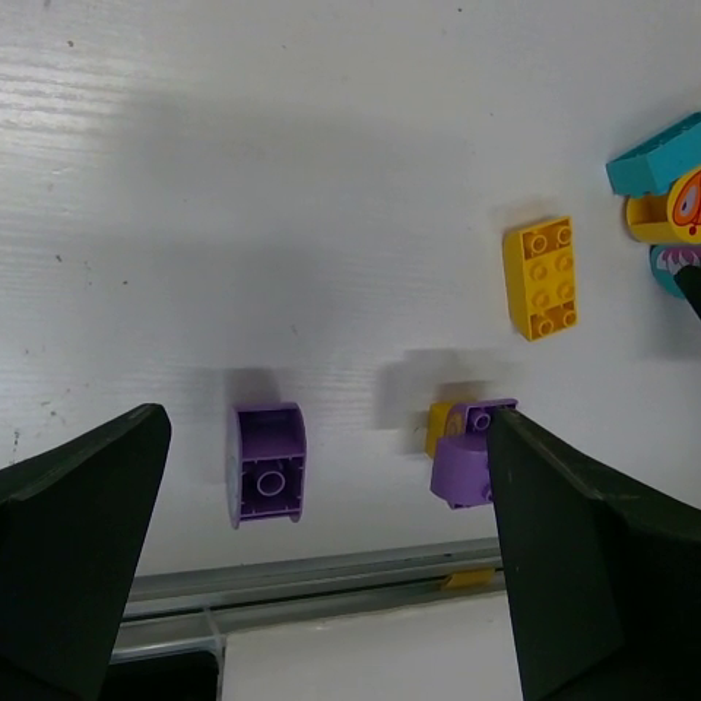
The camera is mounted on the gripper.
If I flick the orange-yellow lego at [538, 251] sideways toward whichever left-or-right border of the image is farthest, does it go left or right?
Left.
To make the teal lego at [654, 164] bump the orange-yellow lego at [538, 251] by a sideways shove, should the shove go rightward or leftward, as the camera sees it?
Leftward.
Which side of centre would the teal lego at [654, 164] appear on in a copy of this photo wrongly mirrored left-to-right twice, left or right?
Right.
